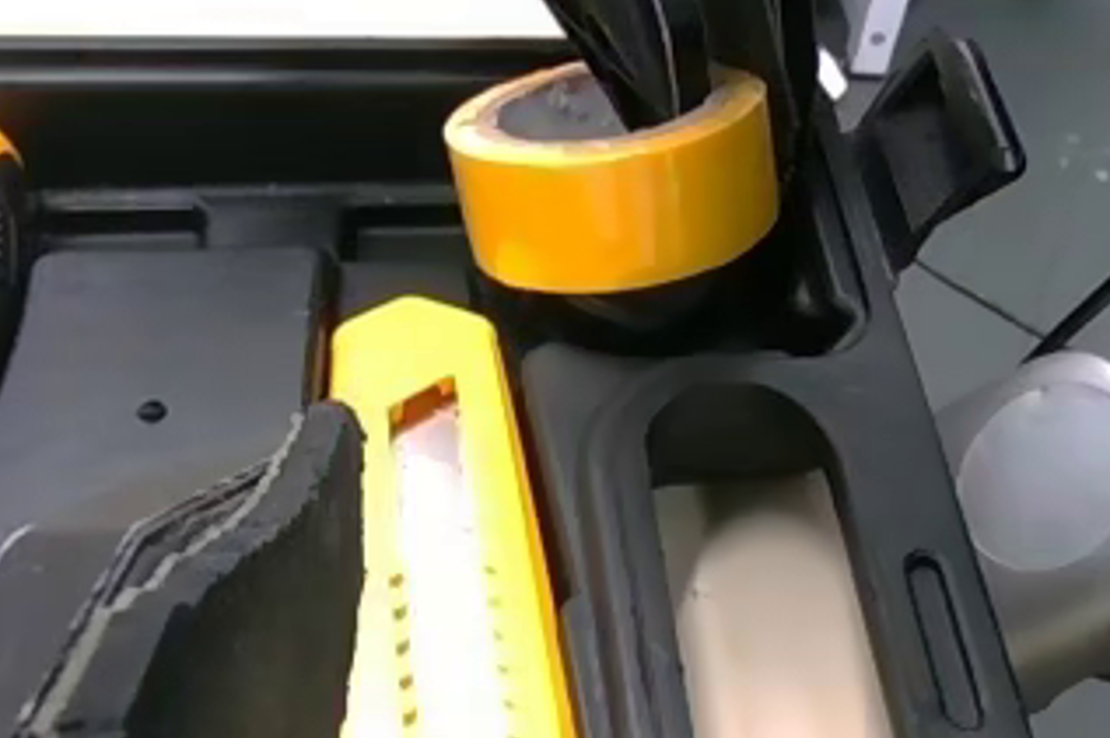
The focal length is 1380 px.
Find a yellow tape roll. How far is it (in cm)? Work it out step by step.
Location: (579, 204)
Edges: (461, 197), (773, 155)
Span in the image = √((773 - 461)² + (197 - 155)²) = 315 px
Real span ≈ 4.5 cm
Distance = focal length × real span / span in the image = 1380 × 4.5 / 315 = 19.7 cm
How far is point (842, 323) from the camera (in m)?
0.214
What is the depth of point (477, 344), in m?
0.204
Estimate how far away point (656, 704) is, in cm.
17.0
